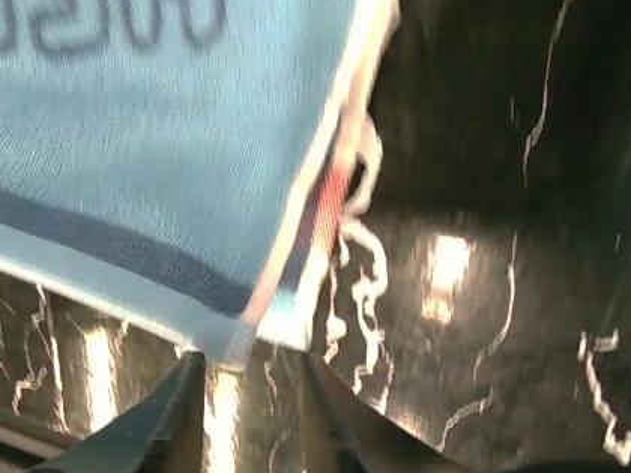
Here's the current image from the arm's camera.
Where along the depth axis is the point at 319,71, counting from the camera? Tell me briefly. The z-distance from the camera to the point at 319,71 is 7.1 in.
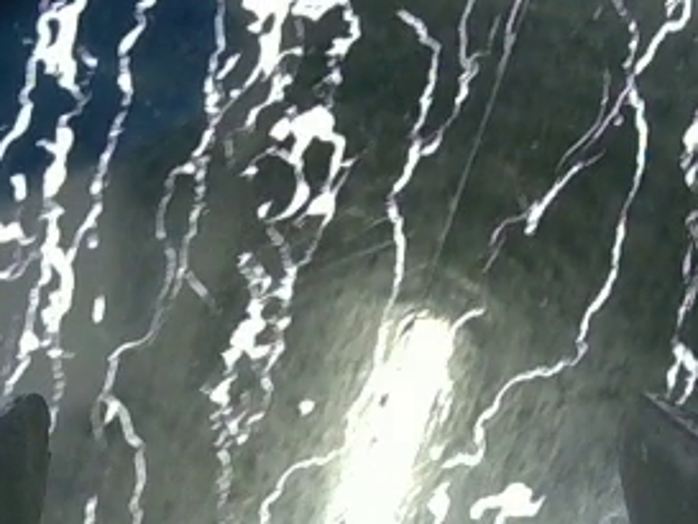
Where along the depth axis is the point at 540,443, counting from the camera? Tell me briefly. The z-distance from the camera to the point at 540,443 is 12.9 in.
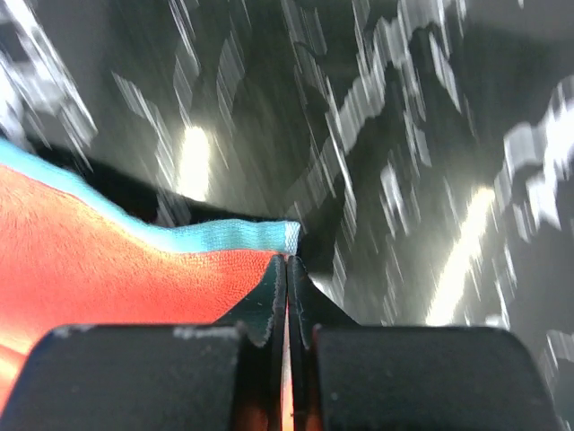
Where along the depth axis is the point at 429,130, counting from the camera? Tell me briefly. The z-distance from the camera to the point at 429,130 is 5.1 in.
